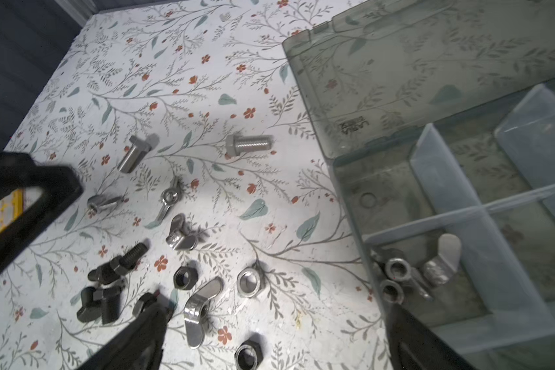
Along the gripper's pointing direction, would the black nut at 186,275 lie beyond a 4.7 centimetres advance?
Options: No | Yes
Yes
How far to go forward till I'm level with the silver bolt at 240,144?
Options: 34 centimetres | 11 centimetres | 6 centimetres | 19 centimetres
19 centimetres
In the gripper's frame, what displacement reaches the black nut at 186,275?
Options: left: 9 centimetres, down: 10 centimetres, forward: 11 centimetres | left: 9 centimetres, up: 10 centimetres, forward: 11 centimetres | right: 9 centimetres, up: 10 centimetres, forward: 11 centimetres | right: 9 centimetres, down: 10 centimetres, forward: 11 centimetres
left: 9 centimetres, down: 10 centimetres, forward: 11 centimetres
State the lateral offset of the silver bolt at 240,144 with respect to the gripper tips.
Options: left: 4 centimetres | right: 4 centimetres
left: 4 centimetres
